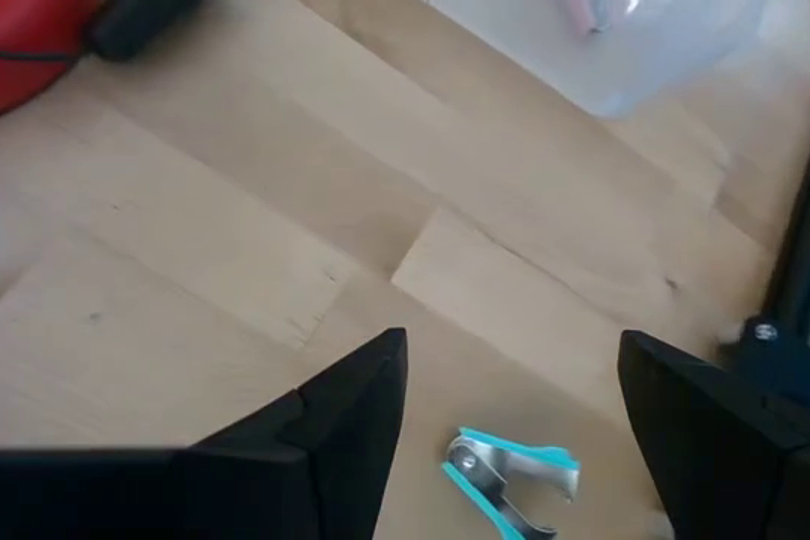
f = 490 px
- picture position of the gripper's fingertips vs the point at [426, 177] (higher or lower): Lower.
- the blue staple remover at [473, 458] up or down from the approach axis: Down.
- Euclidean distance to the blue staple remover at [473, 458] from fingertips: 112mm.
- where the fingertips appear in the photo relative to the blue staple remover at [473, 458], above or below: Above.
